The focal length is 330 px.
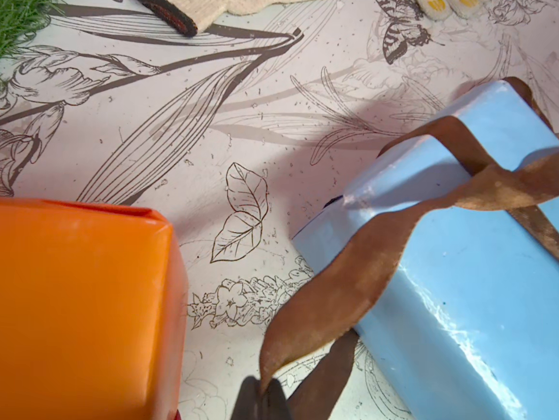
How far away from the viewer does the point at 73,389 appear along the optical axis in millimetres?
75

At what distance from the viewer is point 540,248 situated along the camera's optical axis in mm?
160

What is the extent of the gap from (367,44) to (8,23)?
10.66 inches

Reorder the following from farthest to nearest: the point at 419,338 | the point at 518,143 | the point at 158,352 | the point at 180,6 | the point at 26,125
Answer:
the point at 180,6 → the point at 26,125 → the point at 518,143 → the point at 419,338 → the point at 158,352

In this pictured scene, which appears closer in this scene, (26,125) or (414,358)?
(414,358)

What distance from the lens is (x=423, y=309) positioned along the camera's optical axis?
0.14 meters

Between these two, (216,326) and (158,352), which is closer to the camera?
(158,352)

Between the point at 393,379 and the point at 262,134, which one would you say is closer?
the point at 393,379

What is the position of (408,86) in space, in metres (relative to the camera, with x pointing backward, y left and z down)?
(-0.285, -0.109, -0.099)

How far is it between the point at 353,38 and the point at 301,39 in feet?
0.16

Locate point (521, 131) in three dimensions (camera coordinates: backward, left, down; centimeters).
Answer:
(-18.5, -13.2, -4.0)

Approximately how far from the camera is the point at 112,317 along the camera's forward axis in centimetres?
8.2

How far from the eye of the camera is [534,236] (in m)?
0.16

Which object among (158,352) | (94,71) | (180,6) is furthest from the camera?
(180,6)

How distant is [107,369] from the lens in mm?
78

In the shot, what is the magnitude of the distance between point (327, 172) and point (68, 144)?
17.6 centimetres

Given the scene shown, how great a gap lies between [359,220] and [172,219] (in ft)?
0.39

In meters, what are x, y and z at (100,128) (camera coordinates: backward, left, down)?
(-0.214, 0.120, -0.051)

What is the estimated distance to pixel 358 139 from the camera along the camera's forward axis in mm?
257

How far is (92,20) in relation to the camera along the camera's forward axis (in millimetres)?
237

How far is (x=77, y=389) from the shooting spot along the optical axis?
7.6 cm

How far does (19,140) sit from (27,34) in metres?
0.08

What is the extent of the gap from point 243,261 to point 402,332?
0.10 meters
